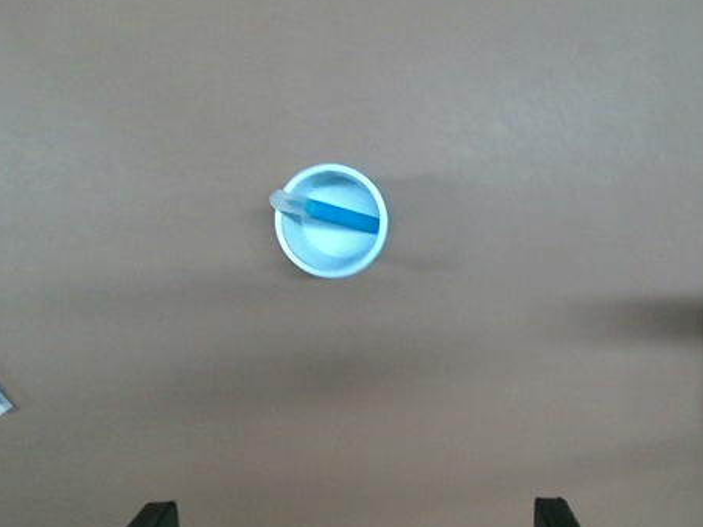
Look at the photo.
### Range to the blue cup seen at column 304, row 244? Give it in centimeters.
55.0 cm

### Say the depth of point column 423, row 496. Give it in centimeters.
60.4 cm

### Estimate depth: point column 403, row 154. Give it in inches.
22.3 in

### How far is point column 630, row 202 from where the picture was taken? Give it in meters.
0.545 m

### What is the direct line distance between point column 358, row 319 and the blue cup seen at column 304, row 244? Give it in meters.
0.096 m

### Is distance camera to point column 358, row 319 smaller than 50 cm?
No

